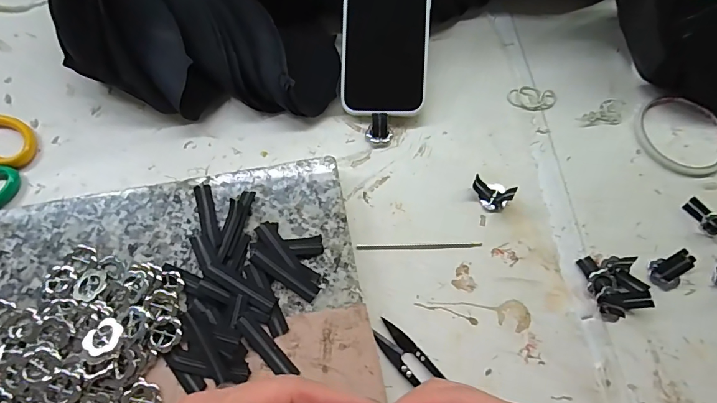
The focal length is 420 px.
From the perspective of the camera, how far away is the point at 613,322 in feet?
1.099

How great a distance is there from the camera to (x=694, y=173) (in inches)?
15.14

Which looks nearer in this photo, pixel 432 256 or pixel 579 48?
pixel 432 256

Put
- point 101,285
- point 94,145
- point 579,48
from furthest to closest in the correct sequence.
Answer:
1. point 579,48
2. point 94,145
3. point 101,285

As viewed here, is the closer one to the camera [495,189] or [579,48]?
[495,189]

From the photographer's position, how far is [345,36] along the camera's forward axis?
401mm

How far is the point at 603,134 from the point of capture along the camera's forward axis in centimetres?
40.3

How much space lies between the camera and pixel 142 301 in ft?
1.016

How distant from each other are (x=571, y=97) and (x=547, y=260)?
6.81 inches

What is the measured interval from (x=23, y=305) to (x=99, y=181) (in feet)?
0.399

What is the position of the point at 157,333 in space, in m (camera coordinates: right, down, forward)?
(-0.144, 0.095, 0.303)

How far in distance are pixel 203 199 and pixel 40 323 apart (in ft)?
0.463

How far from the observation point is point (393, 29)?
397mm

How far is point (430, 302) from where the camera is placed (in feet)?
1.127

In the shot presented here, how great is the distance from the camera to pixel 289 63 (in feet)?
1.291

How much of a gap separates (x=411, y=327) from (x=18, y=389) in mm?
276

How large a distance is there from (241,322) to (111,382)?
93mm

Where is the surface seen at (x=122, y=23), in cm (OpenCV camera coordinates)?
(-21.6, -16.3, 38.7)

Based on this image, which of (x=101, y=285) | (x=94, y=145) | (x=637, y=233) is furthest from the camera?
(x=94, y=145)

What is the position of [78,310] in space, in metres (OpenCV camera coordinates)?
(-0.203, 0.079, 0.306)

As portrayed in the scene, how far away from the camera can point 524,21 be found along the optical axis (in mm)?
462

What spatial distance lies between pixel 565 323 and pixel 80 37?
0.487m

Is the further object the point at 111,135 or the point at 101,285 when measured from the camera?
the point at 111,135
